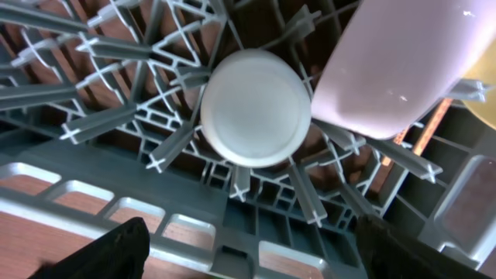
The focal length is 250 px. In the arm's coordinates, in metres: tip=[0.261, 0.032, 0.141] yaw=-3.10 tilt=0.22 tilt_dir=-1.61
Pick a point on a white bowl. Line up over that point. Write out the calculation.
White bowl: pixel (256, 101)
Going straight down, the gripper lands at: (246, 137)
Error right in the picture ≈ 0.005 m
Error up in the picture ≈ 0.045 m
Picture right, in the arm's axes = (cos(yaw), sin(yaw)) = (cos(-3.10), sin(-3.10)) = (-0.999, -0.042)
Picture up, in the arm's axes = (-sin(yaw), cos(yaw)) = (0.042, -0.999)
Move = error right × picture right + error up × picture up = 0.005 × (-0.999, -0.042) + 0.045 × (0.042, -0.999) = (-0.003, -0.045) m
Target = tip + move = (0.261, 0.032) + (-0.003, -0.045) = (0.258, -0.013) m
Distance to move = √((-0.003)² + (-0.045)²) = 0.045 m
Lined up already (within 0.02 m)? 0.045 ≥ 0.02, so no
